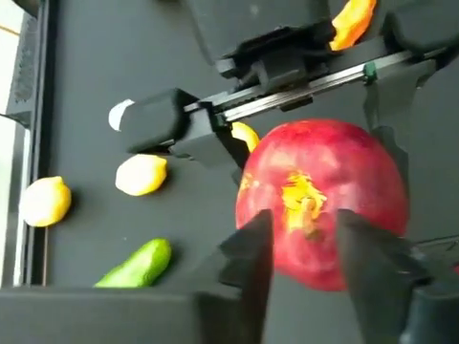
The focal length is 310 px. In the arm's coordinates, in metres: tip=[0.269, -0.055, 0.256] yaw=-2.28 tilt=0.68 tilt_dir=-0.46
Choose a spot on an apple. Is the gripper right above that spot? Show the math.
Apple: at (305, 243)
Going straight down, the gripper lands at: (309, 233)
Gap right in the image ≈ -0.002 m
Gap up in the image ≈ -0.004 m
Image right, in the arm's axes = (cos(yaw), sin(yaw)) = (cos(-2.28), sin(-2.28)) = (-0.651, -0.759)
Image up, in the arm's axes = (-sin(yaw), cos(yaw)) = (0.759, -0.651)
Move = gap right × image right + gap up × image up = -0.002 × (-0.651, -0.759) + (-0.004) × (0.759, -0.651) = (-0.002, 0.004) m
Target = tip + move = (0.269, -0.055) + (-0.002, 0.004) = (0.267, -0.051) m
Length of the move = √((-0.002)² + 0.004²) = 0.004 m
Lined up (within 0.02 m)? 0.004 < 0.02, so yes
